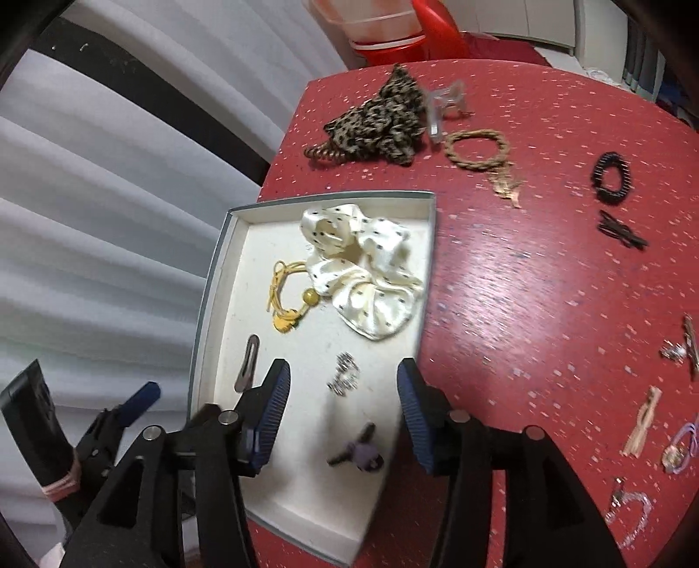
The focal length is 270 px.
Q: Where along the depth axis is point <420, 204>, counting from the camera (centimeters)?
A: Approx. 17.6 centimeters
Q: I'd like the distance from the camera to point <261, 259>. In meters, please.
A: Approx. 0.259 meters
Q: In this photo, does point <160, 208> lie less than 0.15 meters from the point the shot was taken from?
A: No
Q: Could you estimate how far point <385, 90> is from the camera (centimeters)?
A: Approx. 20.1 centimeters
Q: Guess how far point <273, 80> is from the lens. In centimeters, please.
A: Approx. 44.4 centimeters
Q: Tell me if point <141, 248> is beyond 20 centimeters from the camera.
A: Yes
